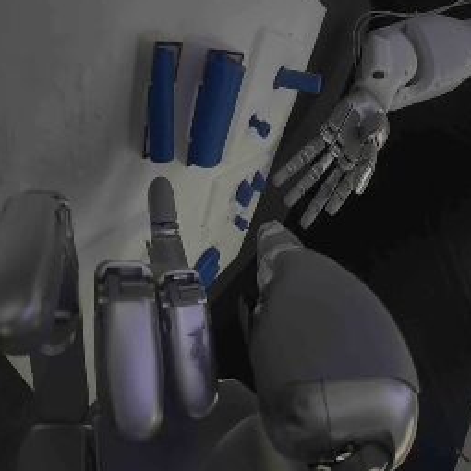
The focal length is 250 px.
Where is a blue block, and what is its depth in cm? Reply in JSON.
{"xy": [217, 100], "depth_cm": 16.4}
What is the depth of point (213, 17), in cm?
15.4
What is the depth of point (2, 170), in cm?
9.4
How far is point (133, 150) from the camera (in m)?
0.167
